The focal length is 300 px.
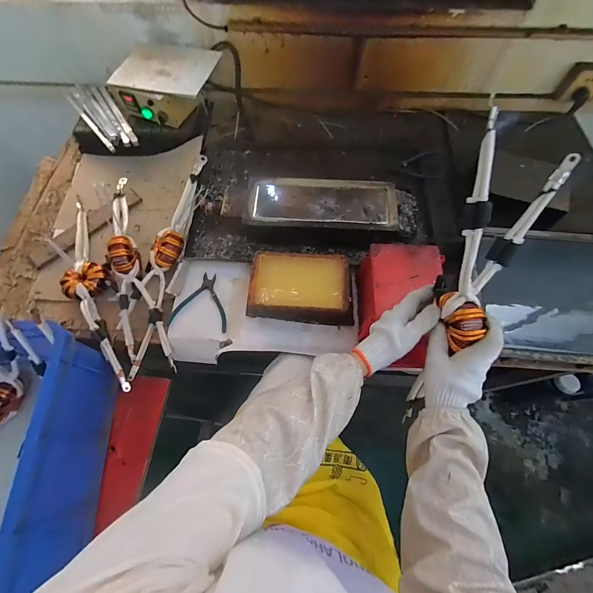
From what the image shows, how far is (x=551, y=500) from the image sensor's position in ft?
3.796

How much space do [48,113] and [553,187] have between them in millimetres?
1710

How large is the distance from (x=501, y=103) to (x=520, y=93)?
5.0 cm

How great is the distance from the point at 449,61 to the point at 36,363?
1278 mm

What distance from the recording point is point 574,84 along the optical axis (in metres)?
0.879

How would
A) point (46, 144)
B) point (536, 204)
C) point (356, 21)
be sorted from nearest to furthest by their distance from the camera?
point (536, 204), point (356, 21), point (46, 144)

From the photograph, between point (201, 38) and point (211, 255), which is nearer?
point (211, 255)

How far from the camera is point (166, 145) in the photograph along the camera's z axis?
0.872 meters

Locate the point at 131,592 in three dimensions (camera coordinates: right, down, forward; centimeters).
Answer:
(-9.3, 16.7, 16.7)

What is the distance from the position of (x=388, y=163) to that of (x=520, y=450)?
1313mm

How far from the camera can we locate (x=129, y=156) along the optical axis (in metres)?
0.861

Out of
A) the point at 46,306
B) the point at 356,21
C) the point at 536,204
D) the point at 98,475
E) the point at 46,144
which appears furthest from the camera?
the point at 46,144

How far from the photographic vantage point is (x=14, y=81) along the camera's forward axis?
109.6cm

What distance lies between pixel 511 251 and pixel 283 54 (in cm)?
90.1

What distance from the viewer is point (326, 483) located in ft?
1.585

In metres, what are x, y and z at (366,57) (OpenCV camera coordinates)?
(0.199, -0.683, 0.846)

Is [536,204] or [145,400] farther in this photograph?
[145,400]

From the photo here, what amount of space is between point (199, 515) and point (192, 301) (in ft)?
1.616

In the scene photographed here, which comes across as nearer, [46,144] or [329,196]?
[329,196]

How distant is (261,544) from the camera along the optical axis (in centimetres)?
25.1

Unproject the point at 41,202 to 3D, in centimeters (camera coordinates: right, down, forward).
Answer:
(-69.6, -25.7, 80.6)

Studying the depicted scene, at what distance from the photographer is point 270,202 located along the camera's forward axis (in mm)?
671

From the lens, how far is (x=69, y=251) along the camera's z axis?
29.14 inches
